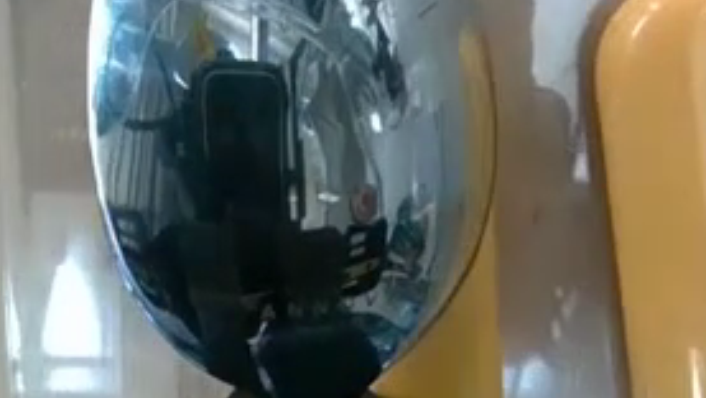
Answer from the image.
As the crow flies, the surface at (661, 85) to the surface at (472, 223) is 1 inch.
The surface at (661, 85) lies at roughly 4 inches from the camera.
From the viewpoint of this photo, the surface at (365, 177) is 3 inches away.
